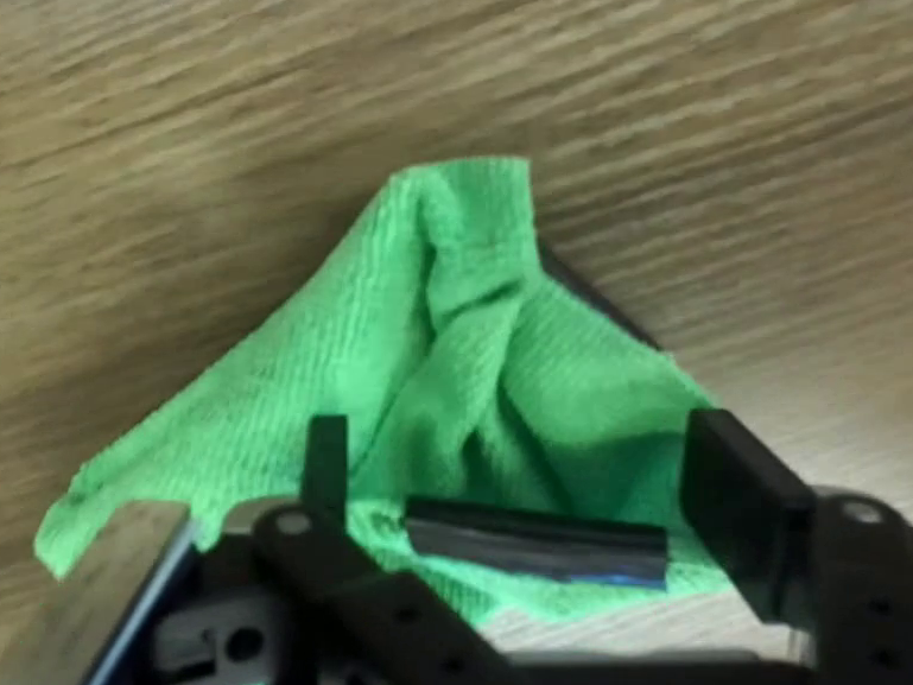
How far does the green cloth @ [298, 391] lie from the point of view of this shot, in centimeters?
16.5

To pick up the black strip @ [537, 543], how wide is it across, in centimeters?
1.1

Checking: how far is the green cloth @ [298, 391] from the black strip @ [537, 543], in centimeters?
5.2

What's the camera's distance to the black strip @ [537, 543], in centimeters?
15.4

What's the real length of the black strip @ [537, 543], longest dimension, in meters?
0.046

